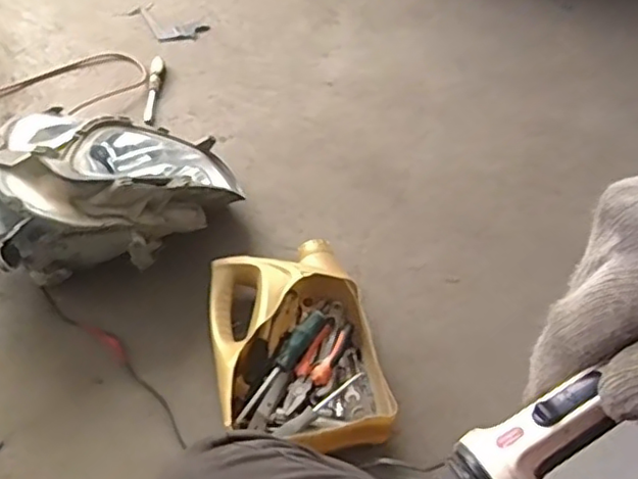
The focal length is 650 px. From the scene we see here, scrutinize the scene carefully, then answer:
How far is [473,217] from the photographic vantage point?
1049 millimetres

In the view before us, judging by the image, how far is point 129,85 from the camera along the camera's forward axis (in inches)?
46.96

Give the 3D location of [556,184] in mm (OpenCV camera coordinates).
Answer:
(398, -92, 1101)

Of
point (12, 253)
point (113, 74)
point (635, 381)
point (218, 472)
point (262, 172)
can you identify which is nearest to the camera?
point (635, 381)

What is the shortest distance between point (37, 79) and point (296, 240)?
1.981 feet

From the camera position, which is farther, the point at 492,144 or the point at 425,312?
the point at 492,144

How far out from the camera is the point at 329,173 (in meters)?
1.117

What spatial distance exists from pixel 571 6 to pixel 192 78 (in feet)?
2.715

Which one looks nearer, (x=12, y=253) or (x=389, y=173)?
(x=12, y=253)

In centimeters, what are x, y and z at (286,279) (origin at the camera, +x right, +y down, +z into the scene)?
(-4.4, 5.4, 87.3)

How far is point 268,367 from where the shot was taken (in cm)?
86.4

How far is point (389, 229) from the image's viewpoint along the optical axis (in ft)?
3.415

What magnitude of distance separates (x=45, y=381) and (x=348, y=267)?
1.514 ft

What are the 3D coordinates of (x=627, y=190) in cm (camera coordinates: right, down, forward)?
(11.2, -1.8, 23.9)

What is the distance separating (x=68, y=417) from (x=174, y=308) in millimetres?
210

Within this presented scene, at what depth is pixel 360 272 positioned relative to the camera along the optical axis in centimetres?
98.0

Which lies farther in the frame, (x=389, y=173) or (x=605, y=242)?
(x=389, y=173)

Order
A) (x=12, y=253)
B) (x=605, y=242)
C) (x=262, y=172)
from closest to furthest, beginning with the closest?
1. (x=605, y=242)
2. (x=12, y=253)
3. (x=262, y=172)

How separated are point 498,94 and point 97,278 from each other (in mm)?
800

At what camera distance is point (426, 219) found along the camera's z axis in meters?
1.050

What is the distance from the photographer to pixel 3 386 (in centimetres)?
86.0

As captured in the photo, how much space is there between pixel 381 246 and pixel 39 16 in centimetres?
87.0

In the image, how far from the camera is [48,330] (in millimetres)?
909
